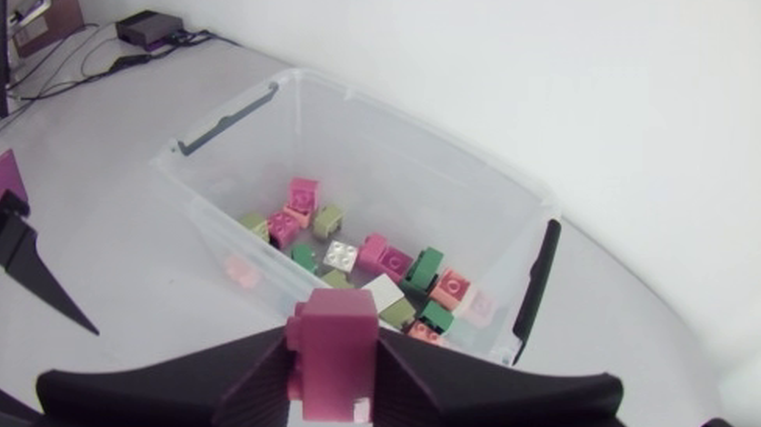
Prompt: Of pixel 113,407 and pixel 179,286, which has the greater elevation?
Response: Pixel 113,407.

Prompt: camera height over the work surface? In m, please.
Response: 0.346 meters.

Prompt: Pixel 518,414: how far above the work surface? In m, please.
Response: 0.302 meters.

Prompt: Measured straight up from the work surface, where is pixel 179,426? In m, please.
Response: 0.300 meters.

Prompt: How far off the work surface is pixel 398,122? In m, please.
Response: 0.166 meters.

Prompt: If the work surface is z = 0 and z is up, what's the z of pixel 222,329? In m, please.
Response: 0.000 meters.

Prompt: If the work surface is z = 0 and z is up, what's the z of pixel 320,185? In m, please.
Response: 0.054 meters.

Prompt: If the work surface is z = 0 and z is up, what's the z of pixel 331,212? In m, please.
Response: 0.036 meters.

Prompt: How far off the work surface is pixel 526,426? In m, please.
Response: 0.300 meters.

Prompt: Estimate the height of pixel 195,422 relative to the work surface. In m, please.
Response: 0.301 meters.

